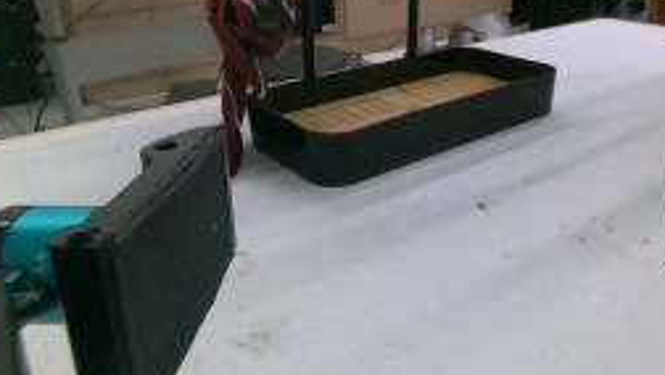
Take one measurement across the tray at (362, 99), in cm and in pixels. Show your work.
True span ≈ 20.0 cm
Opposite edges: (258, 147), (554, 80)
Span in pixels = √((554 - 258)² + (147 - 80)²) = 303 px
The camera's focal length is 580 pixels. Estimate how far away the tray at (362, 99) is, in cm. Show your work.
Depth = focal length × true span / span in pixels = 580 × 20.0 / 303 = 38.3 cm
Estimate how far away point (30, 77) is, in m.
2.41
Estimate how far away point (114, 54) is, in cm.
175.4
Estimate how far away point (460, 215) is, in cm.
27.5
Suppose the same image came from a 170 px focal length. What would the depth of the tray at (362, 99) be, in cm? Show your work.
Depth = focal length × true span / span in pixels = 170 × 20.0 / 303 = 11.2 cm
